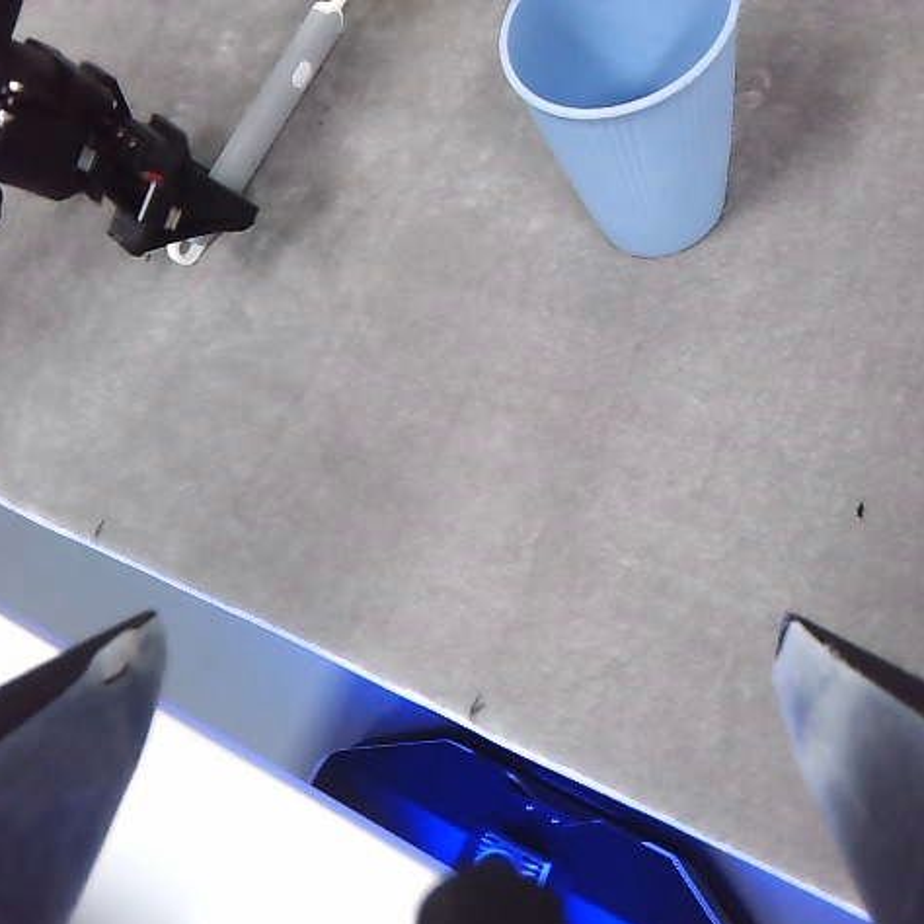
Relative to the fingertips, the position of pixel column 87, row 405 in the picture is higher.
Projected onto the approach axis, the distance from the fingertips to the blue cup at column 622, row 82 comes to 278mm.
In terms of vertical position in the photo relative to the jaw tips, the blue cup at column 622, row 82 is further up.
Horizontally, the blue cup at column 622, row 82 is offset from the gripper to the right.
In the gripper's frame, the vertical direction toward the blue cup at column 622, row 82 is up.
